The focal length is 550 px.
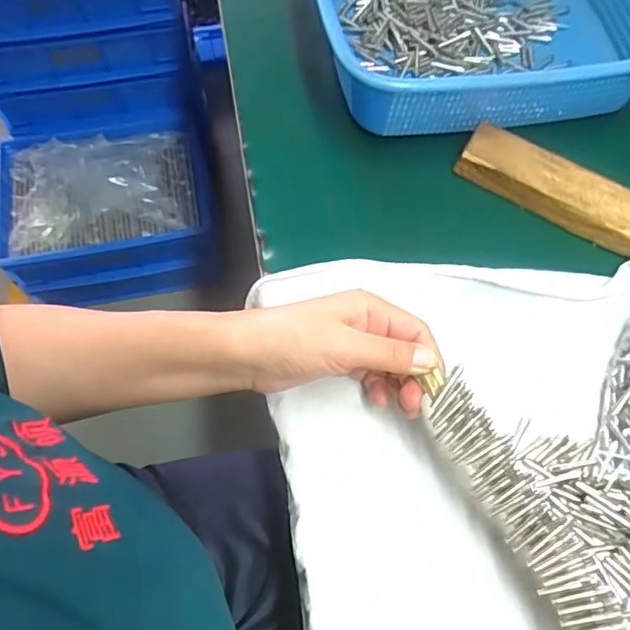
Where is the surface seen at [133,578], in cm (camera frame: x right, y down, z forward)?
(-7.4, 10.8, 22.2)

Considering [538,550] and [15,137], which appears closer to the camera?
[538,550]

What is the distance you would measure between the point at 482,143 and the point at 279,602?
1.300 ft

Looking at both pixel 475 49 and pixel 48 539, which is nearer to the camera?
pixel 48 539

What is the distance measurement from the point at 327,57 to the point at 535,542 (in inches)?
17.36

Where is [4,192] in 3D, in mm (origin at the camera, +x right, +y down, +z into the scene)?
(-617, -241, 1135)

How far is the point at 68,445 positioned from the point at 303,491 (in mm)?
148

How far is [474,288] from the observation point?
40.7 centimetres

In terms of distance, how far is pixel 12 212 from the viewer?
1.115 metres

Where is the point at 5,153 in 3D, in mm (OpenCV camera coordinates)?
(-615, -318, 1138)

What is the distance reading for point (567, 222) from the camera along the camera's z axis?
423 millimetres

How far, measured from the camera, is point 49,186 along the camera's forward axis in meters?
1.120

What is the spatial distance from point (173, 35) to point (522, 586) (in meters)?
1.073

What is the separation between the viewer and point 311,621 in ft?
1.023

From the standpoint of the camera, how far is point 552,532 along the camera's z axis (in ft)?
0.923

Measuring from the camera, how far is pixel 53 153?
1.143 meters

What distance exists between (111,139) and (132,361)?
38.77 inches

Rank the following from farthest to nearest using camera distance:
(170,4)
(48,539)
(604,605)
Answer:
(170,4) > (604,605) > (48,539)

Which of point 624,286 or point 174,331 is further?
point 624,286

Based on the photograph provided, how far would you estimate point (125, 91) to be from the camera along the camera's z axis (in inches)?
45.09

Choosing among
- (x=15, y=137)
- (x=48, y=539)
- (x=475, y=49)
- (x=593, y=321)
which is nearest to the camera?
(x=48, y=539)

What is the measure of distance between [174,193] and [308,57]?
65.5 cm

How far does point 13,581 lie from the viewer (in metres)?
0.192
